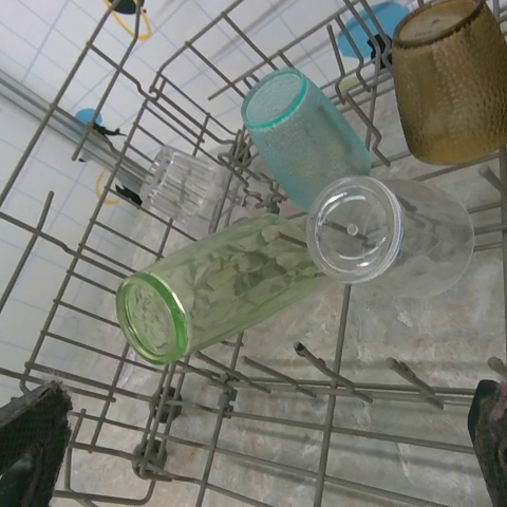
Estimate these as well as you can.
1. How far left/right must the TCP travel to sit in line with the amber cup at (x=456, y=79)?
right 0.105 m
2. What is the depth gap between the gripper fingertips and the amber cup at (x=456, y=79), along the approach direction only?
0.178 m
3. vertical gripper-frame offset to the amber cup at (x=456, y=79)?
up 0.060 m
